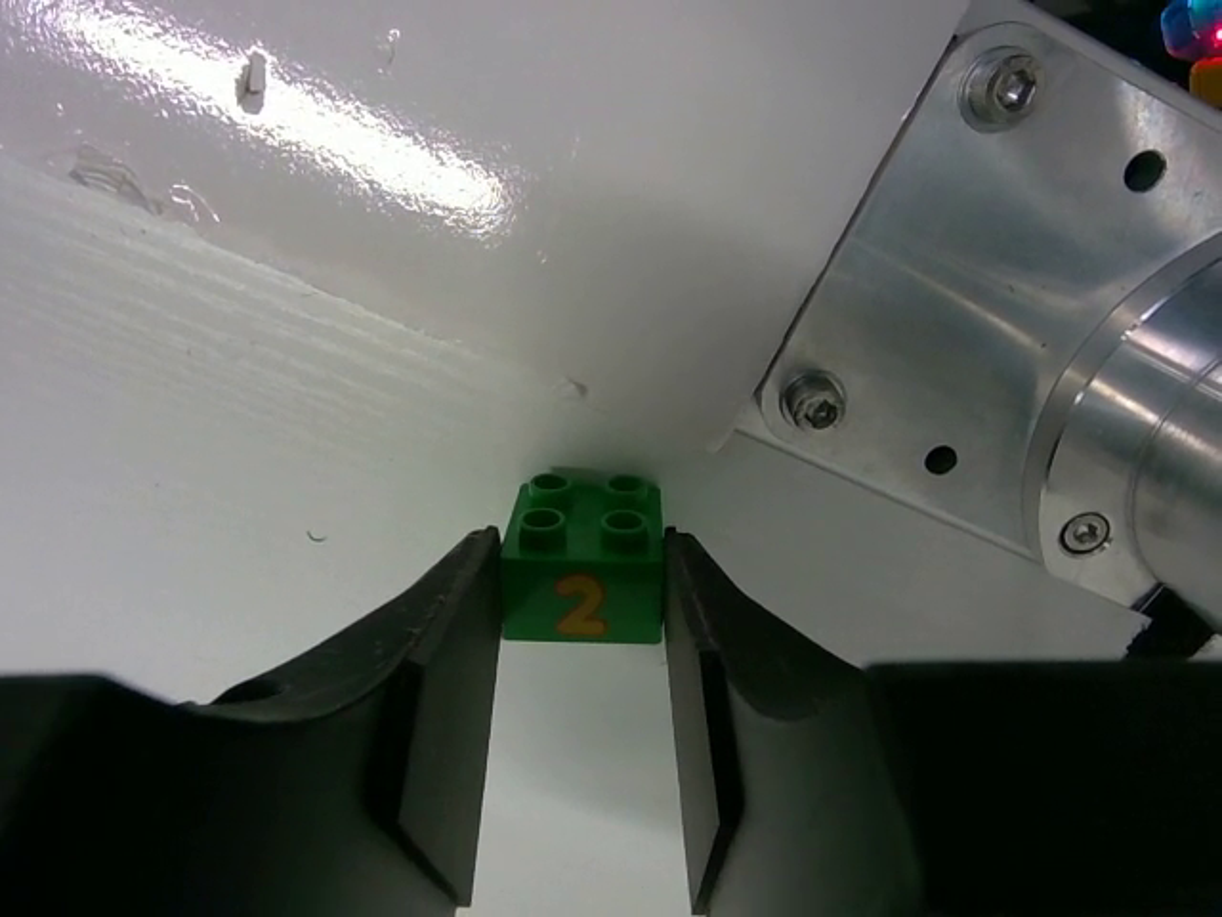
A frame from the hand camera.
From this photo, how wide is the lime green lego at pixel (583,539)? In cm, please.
It's about 2.9 centimeters across.
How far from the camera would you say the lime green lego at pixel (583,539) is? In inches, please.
5.6 inches.
